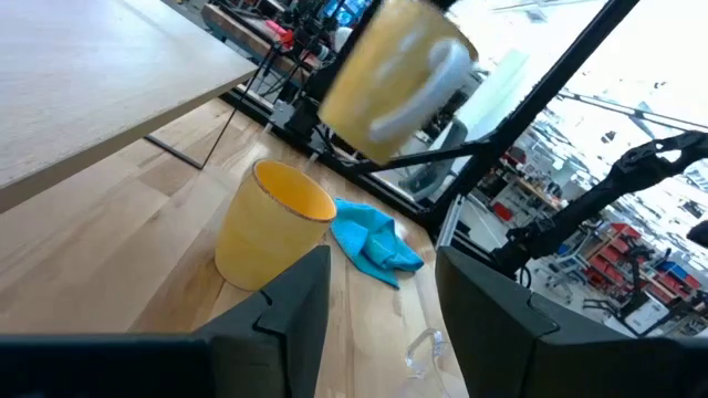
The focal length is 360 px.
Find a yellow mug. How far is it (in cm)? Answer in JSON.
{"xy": [281, 213], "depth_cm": 29.3}
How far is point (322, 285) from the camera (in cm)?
8.7
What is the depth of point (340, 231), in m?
0.533
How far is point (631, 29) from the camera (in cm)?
332.6
